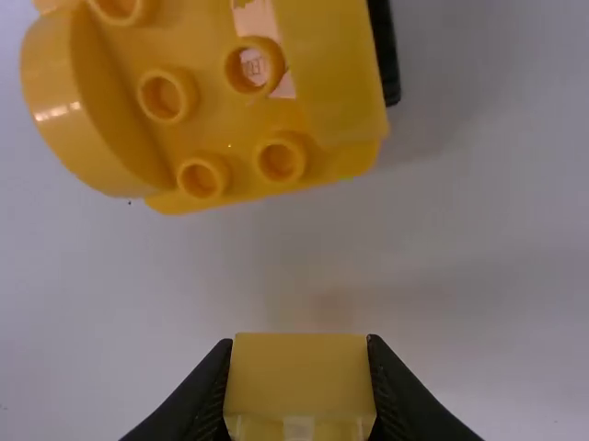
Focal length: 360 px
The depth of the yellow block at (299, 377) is 78 millimeters.
